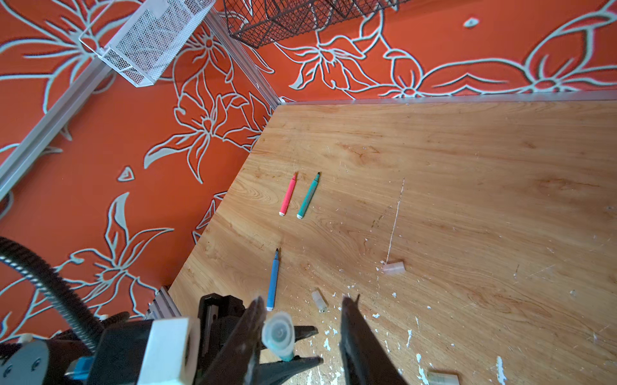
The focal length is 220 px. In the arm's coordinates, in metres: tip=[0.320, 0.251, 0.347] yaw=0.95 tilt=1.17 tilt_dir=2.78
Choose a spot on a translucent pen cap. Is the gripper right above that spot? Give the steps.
Translucent pen cap: pixel (277, 333)
Where the gripper would land: (414, 338)
Gap right in the image ≈ -0.014 m
Gap up in the image ≈ -0.008 m, ignoring height (the point only appears above the landing spot because of the viewpoint)
Image right, in the arm's axes = (cos(yaw), sin(yaw)) = (cos(0.95), sin(0.95)) = (0.582, 0.813)
Image up, in the arm's axes = (-sin(yaw), cos(yaw)) = (-0.813, 0.582)
Move = gap right × image right + gap up × image up = -0.014 × (0.582, 0.813) + (-0.008) × (-0.813, 0.582) = (-0.002, -0.016) m
Target = tip + move = (0.320, 0.251) + (-0.002, -0.016) = (0.318, 0.235) m
Length of the move = √((-0.002)² + (-0.016)²) = 0.016 m
Lined up (within 0.02 m)? 0.016 < 0.02, so yes
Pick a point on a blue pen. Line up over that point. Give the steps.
Blue pen: pixel (275, 262)
Where the gripper would land: (414, 338)
Gap right in the image ≈ -0.255 m
Gap up in the image ≈ 0.146 m
Image right, in the arm's axes = (cos(yaw), sin(yaw)) = (cos(0.95), sin(0.95)) = (0.582, 0.813)
Image up, in the arm's axes = (-sin(yaw), cos(yaw)) = (-0.813, 0.582)
Move = gap right × image right + gap up × image up = -0.255 × (0.582, 0.813) + 0.146 × (-0.813, 0.582) = (-0.267, -0.122) m
Target = tip + move = (0.320, 0.251) + (-0.267, -0.122) = (0.053, 0.129) m
Length of the move = √((-0.267)² + (-0.122)²) = 0.294 m
Lined up already (within 0.02 m)? 0.294 ≥ 0.02, so no
